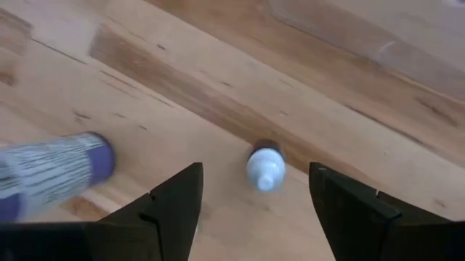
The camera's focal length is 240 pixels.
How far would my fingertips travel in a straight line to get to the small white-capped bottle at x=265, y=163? About 0.4 inches.
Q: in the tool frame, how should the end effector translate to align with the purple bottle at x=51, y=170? Slide 3.8 inches to the left and 0.0 inches up.
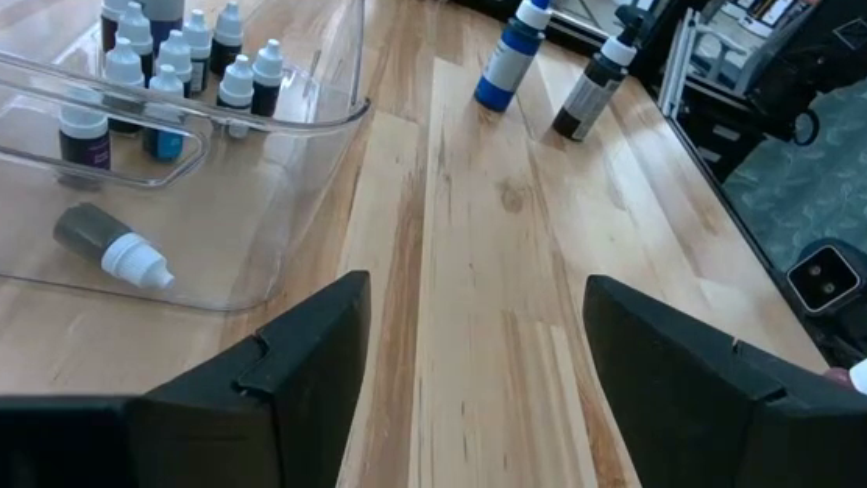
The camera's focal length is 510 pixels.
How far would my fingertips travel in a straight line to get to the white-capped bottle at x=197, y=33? About 10.5 inches.
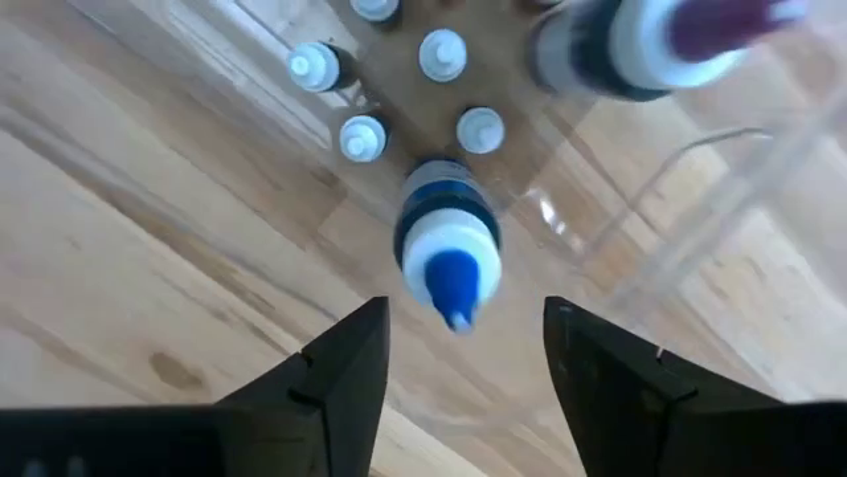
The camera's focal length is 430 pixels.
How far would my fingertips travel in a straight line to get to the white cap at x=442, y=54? About 3.7 inches.
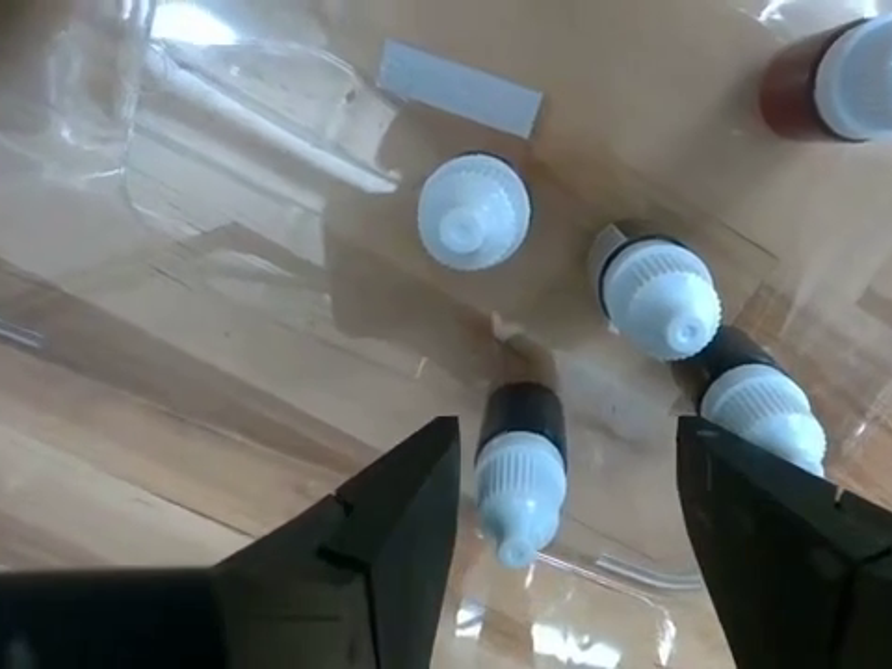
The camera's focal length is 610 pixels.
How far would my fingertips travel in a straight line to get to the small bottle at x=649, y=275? About 1.3 inches.
